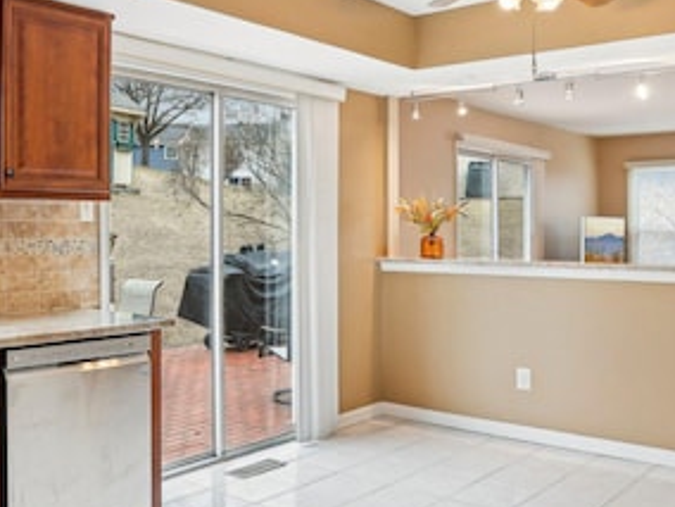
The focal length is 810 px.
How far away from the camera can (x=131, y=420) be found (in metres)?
3.08

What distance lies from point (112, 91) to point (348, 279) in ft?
6.47

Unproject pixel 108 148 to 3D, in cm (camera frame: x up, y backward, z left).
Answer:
(43, -330, 94)

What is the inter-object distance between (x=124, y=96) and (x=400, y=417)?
8.98 ft

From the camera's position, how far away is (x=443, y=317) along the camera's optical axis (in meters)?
5.13

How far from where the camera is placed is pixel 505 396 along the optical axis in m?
4.89

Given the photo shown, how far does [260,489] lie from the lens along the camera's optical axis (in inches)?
154

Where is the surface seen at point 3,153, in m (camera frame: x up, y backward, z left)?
(0.36, -2.93, 1.22)

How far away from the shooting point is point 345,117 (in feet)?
16.6

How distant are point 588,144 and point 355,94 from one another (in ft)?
18.0

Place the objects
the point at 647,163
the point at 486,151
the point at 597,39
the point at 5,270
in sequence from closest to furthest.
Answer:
the point at 5,270, the point at 597,39, the point at 486,151, the point at 647,163

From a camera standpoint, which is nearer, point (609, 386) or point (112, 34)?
point (112, 34)

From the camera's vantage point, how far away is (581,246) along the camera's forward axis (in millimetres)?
9412

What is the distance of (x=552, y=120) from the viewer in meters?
8.26

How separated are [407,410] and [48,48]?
3.26 meters

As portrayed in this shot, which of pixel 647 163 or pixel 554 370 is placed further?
pixel 647 163

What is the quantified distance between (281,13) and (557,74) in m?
1.82

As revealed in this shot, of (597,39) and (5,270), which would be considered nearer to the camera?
(5,270)

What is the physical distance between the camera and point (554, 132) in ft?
28.9

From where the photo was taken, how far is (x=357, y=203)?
17.0 ft

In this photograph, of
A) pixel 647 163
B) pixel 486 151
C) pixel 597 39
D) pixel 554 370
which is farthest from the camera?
pixel 647 163

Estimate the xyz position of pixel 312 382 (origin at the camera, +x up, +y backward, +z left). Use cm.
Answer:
(-76, -480, 15)

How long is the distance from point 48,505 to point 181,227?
170 centimetres
